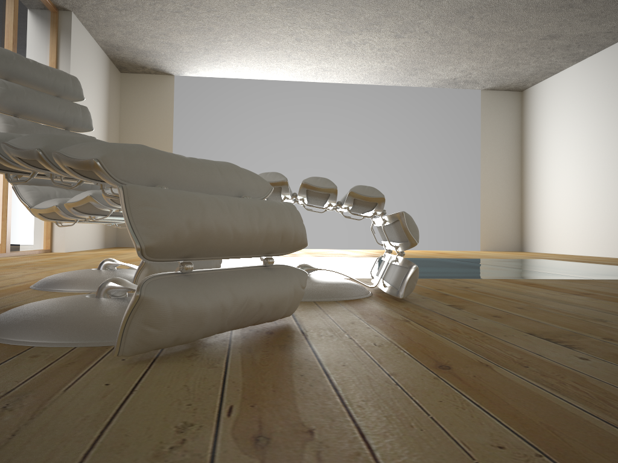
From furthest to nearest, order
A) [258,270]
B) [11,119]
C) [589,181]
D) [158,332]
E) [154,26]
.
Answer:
1. [589,181]
2. [154,26]
3. [11,119]
4. [258,270]
5. [158,332]

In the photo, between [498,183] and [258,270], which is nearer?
[258,270]

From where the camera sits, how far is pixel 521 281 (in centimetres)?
264

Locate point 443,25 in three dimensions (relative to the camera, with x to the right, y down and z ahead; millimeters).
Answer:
(1423, -2013, 5667)

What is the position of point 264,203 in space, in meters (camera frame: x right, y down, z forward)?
(-0.10, -0.03, 1.19)

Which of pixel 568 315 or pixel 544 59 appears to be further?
pixel 544 59

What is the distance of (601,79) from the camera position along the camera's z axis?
6.35m

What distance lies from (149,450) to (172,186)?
63 cm

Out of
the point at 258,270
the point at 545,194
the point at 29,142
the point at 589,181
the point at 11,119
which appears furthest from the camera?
the point at 545,194

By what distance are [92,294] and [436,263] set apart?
3297mm

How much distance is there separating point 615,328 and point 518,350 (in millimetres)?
434

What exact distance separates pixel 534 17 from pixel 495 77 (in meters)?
2.08

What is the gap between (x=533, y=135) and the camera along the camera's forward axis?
7852 millimetres

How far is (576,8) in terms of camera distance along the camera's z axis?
5.19 metres

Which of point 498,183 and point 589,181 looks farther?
point 498,183

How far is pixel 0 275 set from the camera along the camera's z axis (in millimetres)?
2591

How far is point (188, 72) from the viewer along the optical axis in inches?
294

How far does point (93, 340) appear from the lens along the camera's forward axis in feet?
3.39

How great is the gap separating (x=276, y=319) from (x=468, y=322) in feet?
1.65

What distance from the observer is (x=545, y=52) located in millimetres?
6451

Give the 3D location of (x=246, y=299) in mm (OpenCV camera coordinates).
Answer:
(-127, 171, 1088)

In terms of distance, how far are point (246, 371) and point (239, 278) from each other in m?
0.28

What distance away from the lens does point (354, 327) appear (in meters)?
1.28
